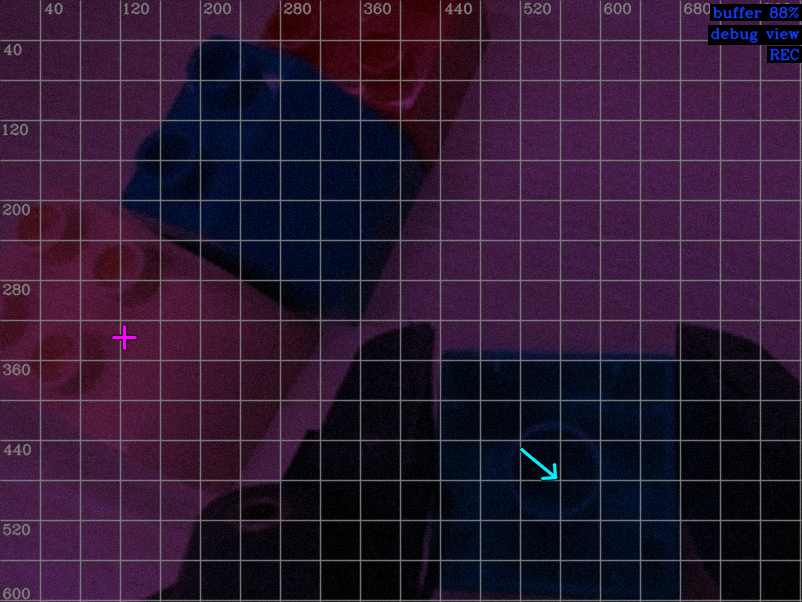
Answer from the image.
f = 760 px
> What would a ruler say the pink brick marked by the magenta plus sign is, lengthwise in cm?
5.0 cm.
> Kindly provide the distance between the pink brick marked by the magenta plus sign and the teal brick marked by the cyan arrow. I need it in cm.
7.0 cm.
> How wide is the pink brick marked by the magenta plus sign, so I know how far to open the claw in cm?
3.1 cm.
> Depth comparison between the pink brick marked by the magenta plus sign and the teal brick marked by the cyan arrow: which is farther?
The pink brick.
